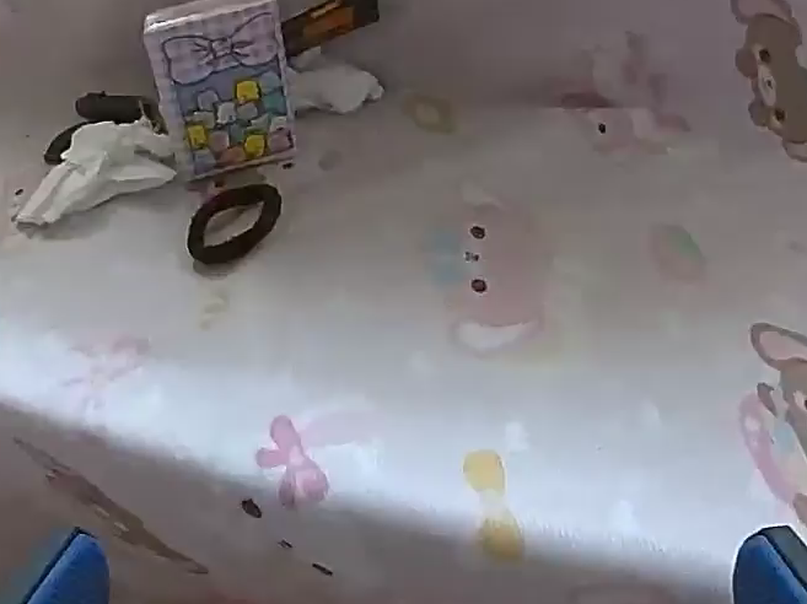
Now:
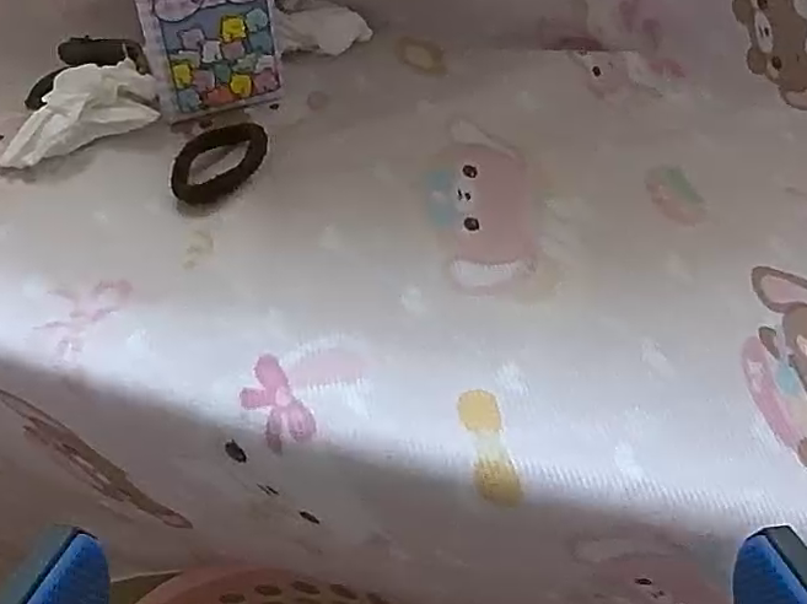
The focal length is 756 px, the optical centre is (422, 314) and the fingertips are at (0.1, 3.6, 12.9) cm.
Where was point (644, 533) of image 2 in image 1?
[642, 587]
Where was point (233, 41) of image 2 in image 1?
[247, 102]
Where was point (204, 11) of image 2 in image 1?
[218, 74]
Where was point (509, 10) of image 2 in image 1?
[516, 67]
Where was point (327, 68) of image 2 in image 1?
[339, 126]
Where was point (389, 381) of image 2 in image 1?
[398, 441]
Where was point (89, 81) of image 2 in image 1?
[106, 139]
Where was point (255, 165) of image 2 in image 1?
[269, 226]
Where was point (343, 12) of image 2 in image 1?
[354, 71]
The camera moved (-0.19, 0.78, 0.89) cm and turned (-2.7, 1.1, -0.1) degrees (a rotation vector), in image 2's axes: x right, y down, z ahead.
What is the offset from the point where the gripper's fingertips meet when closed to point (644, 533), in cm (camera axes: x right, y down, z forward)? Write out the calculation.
Match in image 1: (642, 587)
Lens distortion: too large to triangulate
Depth ≈ 18.2 cm
Right of the camera ≈ 5.7 cm
Down from the camera ≈ 5.6 cm
Offset = (right, down, depth) - fingertips = (5.7, 5.6, 18.2) - (0.1, 3.6, 12.9) = (5.6, 2.0, 5.3) cm
Would closing now pinch that exact spot? no
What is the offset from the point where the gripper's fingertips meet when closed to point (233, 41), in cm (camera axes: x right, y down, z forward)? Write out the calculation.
Match in image 1: (247, 102)
Lens distortion: too large to triangulate
Depth ≈ 27.9 cm
Right of the camera ≈ -7.5 cm
Down from the camera ≈ -10.8 cm
Offset = (right, down, depth) - fingertips = (-7.5, -10.8, 27.9) - (0.1, 3.6, 12.9) = (-7.6, -14.4, 15.0) cm
Would closing now pinch that exact spot? no
